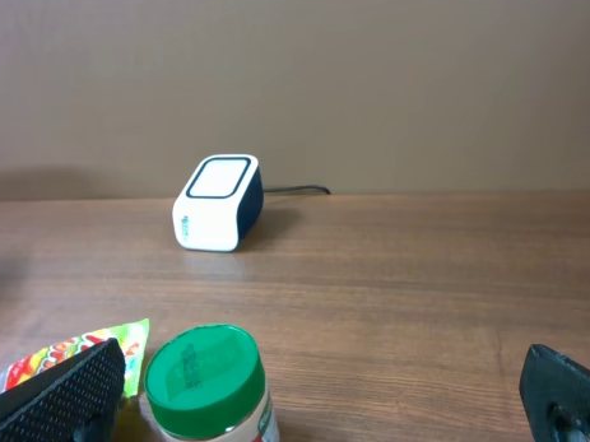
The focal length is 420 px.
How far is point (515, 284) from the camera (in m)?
0.41
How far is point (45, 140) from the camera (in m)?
0.70
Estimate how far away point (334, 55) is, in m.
0.56
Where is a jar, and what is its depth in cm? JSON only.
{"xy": [205, 378], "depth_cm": 22.4}
